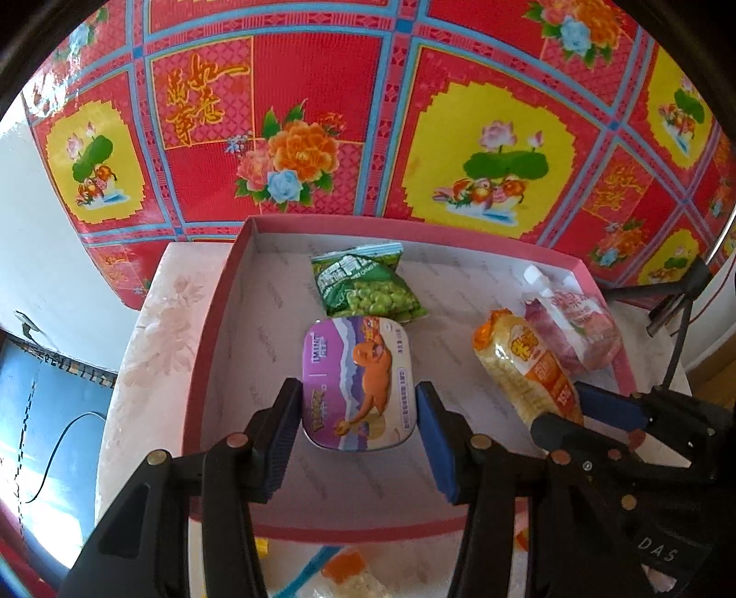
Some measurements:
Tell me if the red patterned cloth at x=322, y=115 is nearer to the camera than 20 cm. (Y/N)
Y.
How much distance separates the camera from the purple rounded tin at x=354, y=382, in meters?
0.112 m.
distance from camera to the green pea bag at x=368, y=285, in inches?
5.9 in.
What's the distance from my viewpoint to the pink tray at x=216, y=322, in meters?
0.130 m.
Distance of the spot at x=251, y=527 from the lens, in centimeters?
4.9 cm.
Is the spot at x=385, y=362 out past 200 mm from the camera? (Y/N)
N.
